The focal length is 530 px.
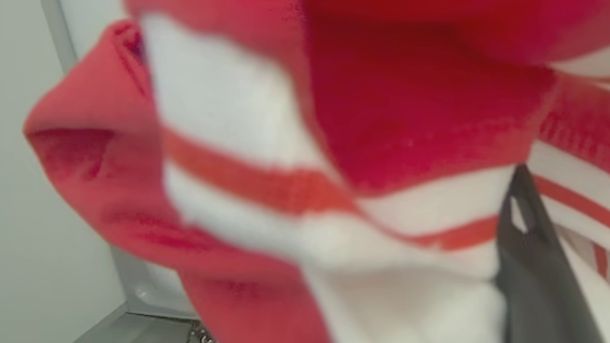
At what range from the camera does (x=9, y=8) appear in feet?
3.07

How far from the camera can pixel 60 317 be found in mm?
1043

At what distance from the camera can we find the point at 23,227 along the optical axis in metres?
0.98

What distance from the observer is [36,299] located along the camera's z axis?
3.294 ft

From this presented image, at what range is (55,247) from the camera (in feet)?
3.38
